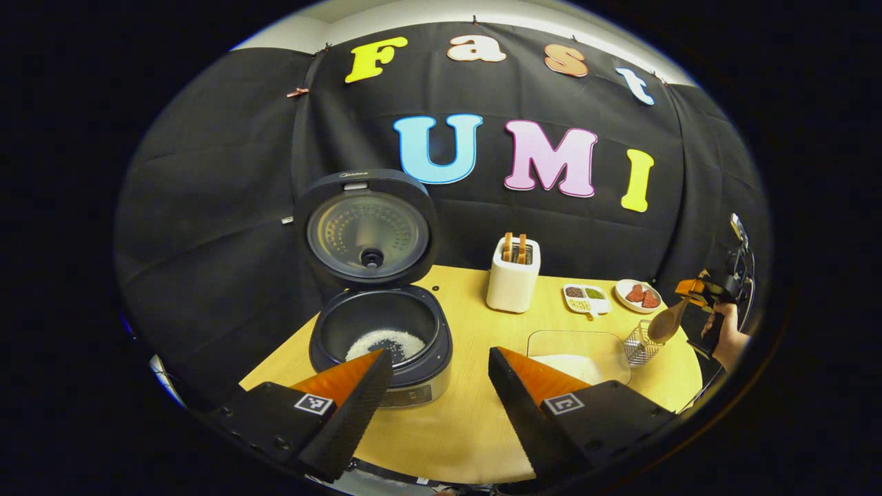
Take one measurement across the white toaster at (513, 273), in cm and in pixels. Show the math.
True size: about 12.1 cm
Edges: (490, 270), (537, 278)
Size in pixels = sqrt((537 - 490)^2 + (278 - 270)^2) = 48 px
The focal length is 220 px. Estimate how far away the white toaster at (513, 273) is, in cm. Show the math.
Depth = focal length * true size / size in pixels = 220 * 12.1 / 48 = 55.5 cm
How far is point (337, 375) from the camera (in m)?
0.097
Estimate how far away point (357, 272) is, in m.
0.403
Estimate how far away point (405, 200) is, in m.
0.299
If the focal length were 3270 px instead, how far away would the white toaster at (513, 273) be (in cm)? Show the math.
Depth = focal length * true size / size in pixels = 3270 * 12.1 / 48 = 824.3 cm
